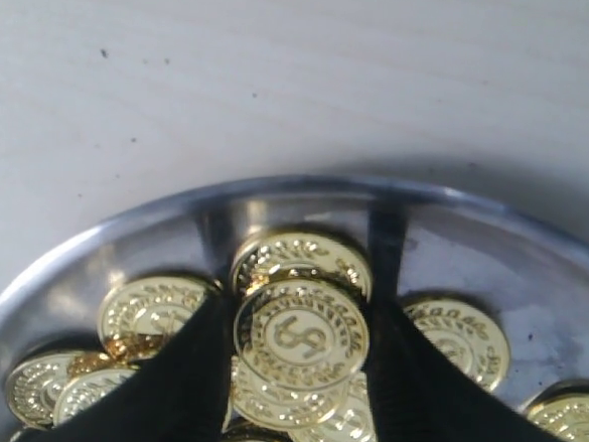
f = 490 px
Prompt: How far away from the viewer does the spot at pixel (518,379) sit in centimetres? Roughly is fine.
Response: 14cm.

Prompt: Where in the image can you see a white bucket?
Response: Not in the image.

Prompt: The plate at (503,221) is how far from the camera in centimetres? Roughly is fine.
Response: 11cm.

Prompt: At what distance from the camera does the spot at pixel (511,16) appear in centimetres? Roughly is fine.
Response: 10cm.

